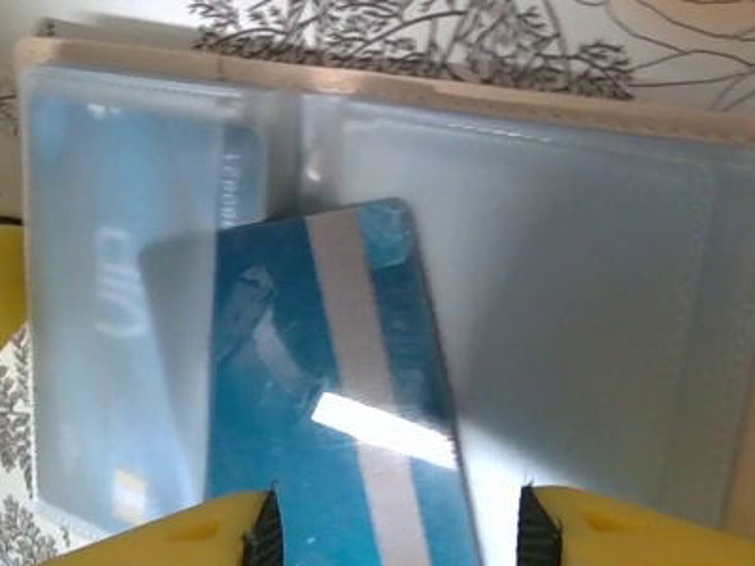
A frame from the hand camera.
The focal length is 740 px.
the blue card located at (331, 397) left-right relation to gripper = left
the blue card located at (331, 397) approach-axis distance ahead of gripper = 2.7 cm
